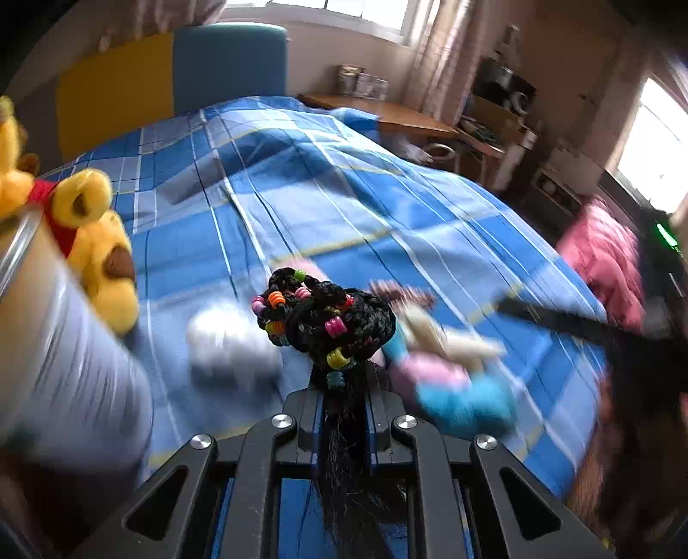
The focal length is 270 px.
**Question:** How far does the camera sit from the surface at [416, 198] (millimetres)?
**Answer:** Roughly 436 millimetres from the viewpoint.

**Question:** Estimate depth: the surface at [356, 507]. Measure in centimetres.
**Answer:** Its depth is about 7.9 centimetres.

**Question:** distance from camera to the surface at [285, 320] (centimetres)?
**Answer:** The surface at [285, 320] sits about 10.7 centimetres away.

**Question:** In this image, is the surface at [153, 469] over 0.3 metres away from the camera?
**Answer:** No

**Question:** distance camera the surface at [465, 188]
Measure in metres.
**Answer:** I'd say 0.530 metres.

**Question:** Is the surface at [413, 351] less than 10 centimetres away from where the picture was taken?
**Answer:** No

